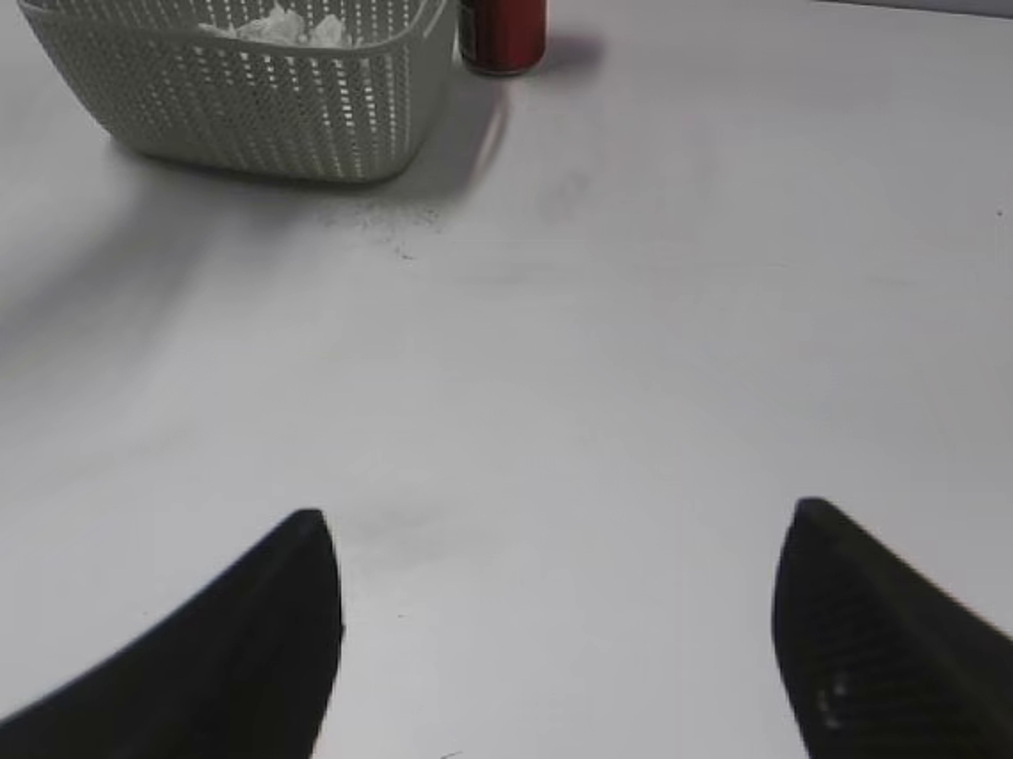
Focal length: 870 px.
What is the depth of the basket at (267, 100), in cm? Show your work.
Actual span: about 18.1 cm
Edges: (73, 92), (439, 92)
Apparent span = 439 - 73 = 366 px
Depth = focal length * actual span / apparent span = 870 * 18.1 / 366 = 43.0 cm
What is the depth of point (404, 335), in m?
0.404
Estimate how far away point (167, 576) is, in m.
0.334
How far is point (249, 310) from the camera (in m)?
0.414
